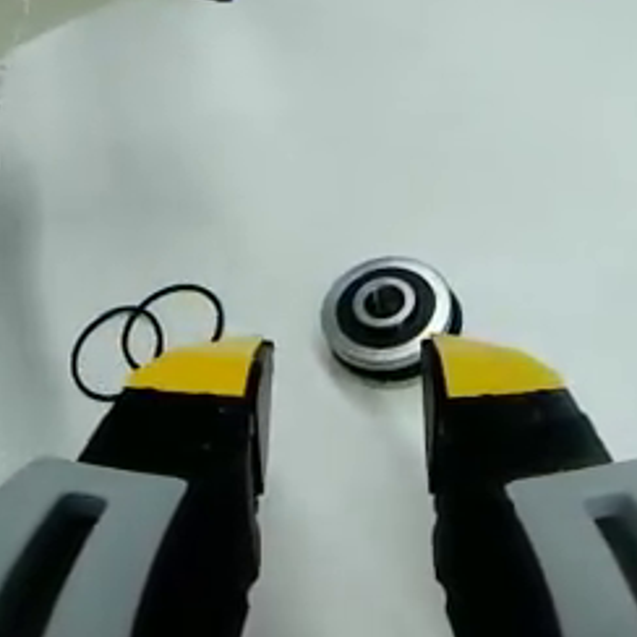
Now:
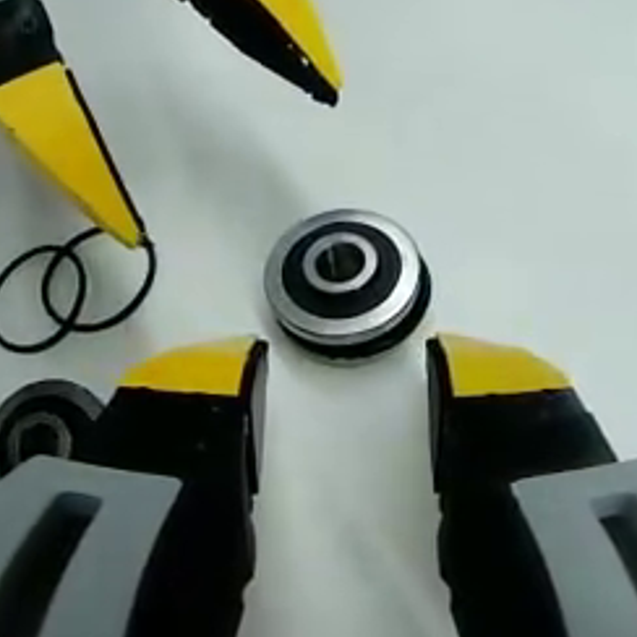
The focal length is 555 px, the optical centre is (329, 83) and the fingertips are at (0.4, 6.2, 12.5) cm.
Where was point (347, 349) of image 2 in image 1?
[391, 373]
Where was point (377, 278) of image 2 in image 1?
[415, 312]
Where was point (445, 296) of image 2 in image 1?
[469, 323]
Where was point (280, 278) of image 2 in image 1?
[335, 316]
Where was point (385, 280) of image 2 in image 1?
[422, 314]
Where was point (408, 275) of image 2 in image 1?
[441, 308]
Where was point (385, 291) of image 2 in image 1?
[422, 323]
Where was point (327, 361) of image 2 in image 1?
[376, 385]
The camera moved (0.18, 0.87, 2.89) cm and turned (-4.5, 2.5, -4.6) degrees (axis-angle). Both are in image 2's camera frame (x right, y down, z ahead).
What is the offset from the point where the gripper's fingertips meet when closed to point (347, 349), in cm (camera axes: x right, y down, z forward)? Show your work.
Match in image 1: (391, 373)
Lens distortion: too large to triangulate
Depth ~ 12.7 cm
Right of the camera ~ 0.4 cm
Down from the camera ~ 6.6 cm
Offset = (right, down, depth) - fingertips = (0.4, 6.6, 12.7) - (0.4, 6.2, 12.5) = (0.0, 0.4, 0.2) cm
Between the fingers? yes
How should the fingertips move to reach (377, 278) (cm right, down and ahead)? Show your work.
Match in image 1: (415, 312)
Lens distortion: too large to triangulate
Depth ~ 13.4 cm
Right of the camera ~ 1.2 cm
Down from the camera ~ 4.9 cm
Offset = (right, down, depth) - fingertips = (1.2, 4.9, 13.4) - (0.4, 6.2, 12.5) = (0.8, -1.3, 0.9) cm
Between the fingers? maybe
